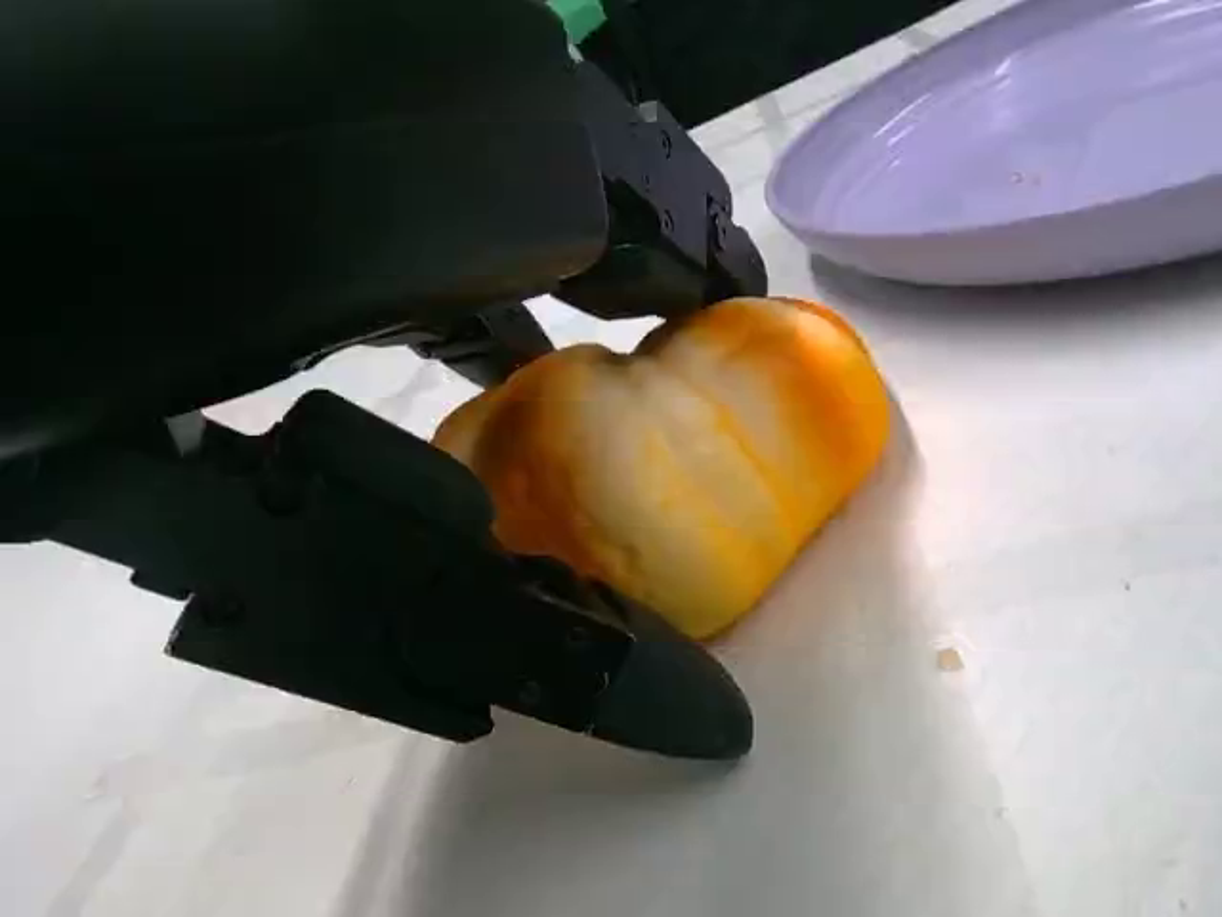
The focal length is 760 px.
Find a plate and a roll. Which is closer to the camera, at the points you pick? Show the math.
Plate: at (1012, 155), depth ≈ 23.4 cm
Roll: at (669, 469), depth ≈ 12.1 cm
Compare the depths: 12.1 < 23.4
Answer: roll
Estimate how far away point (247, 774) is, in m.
0.167
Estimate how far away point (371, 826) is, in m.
0.138
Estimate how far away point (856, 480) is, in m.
0.140
